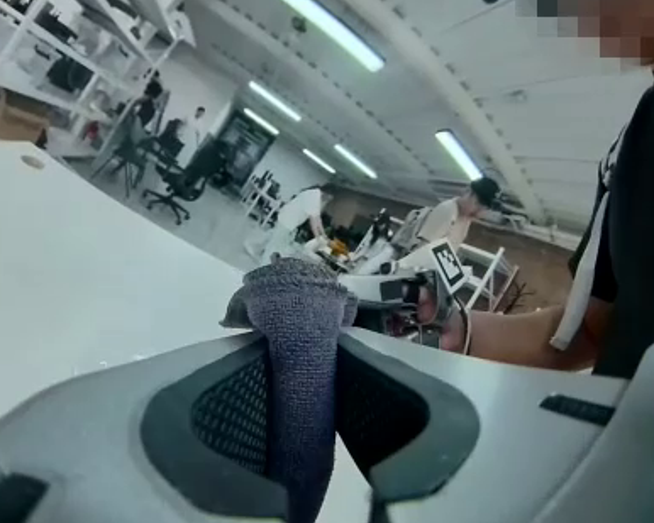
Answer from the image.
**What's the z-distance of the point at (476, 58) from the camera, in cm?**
165.2 cm

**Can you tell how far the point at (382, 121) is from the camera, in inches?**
150.6 in

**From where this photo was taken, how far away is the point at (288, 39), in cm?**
274.2 cm

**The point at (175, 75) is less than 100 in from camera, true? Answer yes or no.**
No

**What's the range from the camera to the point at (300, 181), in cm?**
497.6 cm

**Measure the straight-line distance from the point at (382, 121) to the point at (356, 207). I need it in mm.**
2326 mm

